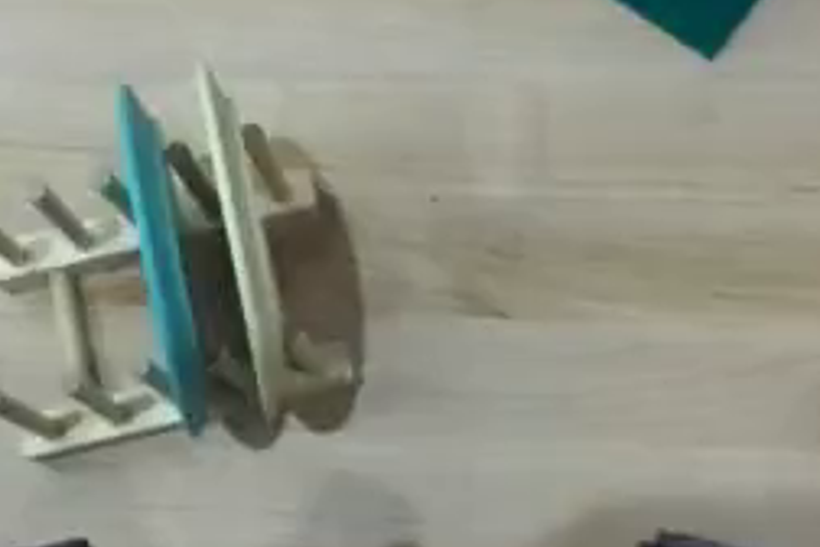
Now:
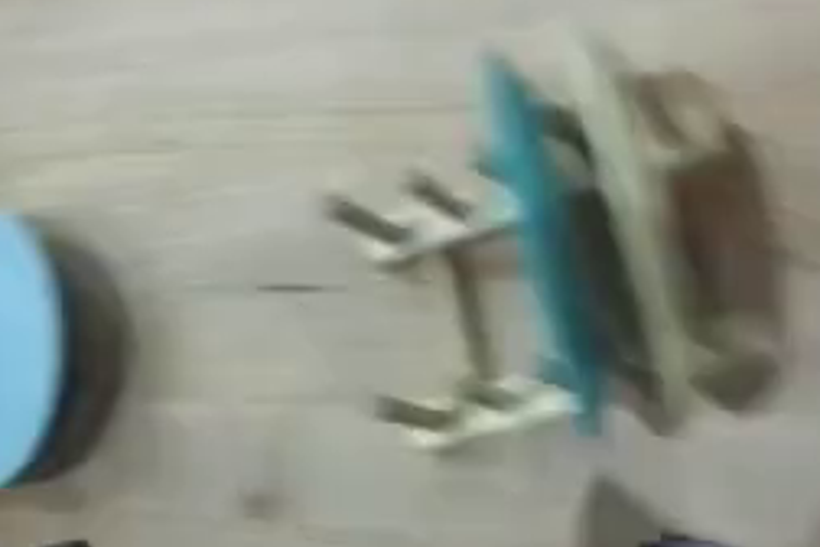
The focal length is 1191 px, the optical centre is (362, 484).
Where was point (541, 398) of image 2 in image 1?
[150, 409]
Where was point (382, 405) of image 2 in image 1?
[0, 403]
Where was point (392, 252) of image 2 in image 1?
[12, 270]
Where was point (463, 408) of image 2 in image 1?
[77, 414]
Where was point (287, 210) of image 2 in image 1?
out of view
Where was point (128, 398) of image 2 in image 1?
out of view
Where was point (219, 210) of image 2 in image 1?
out of view
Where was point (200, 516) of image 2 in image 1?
out of view
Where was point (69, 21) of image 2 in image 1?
out of view
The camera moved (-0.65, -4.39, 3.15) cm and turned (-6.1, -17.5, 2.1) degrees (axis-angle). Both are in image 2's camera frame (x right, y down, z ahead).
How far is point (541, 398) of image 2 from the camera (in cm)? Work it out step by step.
Same point in image 1: (150, 409)
Lens distortion: small
Without the rotation = (150, 409) rotated by (6.1, 17.5, -2.1) degrees = (512, 282)
Shift in y = 282 - 398 = -116 px
Pixels from centre = 282 - 484 = -202 px
Depth = (focal length * move down - pixels from centre * move ahead) / shift = (1191 * (-4.39) - (-202) * 3.15) / (-116) = (-5228.49 - (-636.3)) / (-116) = -4592.19 / (-116) = 39.6 cm
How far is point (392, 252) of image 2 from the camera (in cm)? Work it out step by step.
Same point in image 1: (12, 270)
Lens distortion: small
Without the rotation = (12, 270) rotated by (6.1, 17.5, -2.1) degrees = (372, 153)
Shift in y = 153 - 252 = -99 px
Pixels from centre = 153 - 484 = -331 px
Depth = (focal length * move down - pixels from centre * move ahead) / shift = (1191 * (-4.39) - (-331) * 3.15) / (-99) = (-5228.49 - (-1042.65)) / (-99) = -4185.84 / (-99) = 42.3 cm
